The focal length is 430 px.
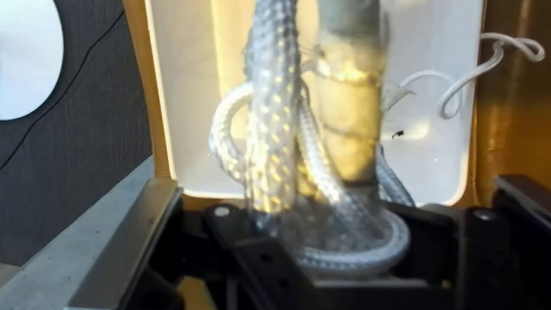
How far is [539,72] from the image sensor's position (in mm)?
522

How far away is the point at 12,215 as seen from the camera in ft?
4.964

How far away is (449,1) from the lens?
0.501 meters

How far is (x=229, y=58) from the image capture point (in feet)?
1.844

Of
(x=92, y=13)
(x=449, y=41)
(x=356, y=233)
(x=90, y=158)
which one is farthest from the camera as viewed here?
(x=90, y=158)

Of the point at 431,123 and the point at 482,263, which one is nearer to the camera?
the point at 482,263

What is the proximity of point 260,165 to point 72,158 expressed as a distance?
1438mm

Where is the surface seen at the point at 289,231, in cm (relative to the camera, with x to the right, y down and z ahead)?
(0.4, 2.2, 12.7)

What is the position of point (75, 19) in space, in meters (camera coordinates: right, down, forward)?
(-0.602, -0.409, 1.240)

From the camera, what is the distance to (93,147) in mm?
1370

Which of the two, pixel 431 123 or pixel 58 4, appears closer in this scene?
pixel 431 123

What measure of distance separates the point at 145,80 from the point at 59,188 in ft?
3.478

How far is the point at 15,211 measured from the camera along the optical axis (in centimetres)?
150.6

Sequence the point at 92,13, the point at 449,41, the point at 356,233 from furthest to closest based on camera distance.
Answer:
the point at 92,13 > the point at 449,41 > the point at 356,233

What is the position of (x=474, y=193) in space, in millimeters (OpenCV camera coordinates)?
(241, 46, 555)

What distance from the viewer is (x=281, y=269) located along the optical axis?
0.311 ft

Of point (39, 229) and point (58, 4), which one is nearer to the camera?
point (58, 4)

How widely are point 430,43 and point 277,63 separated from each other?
1.435 ft

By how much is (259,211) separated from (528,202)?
75 millimetres

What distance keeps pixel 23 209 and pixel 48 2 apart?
2.445 ft

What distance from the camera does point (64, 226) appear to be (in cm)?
149.2

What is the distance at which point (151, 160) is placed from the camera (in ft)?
3.681

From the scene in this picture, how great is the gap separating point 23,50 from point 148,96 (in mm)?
982
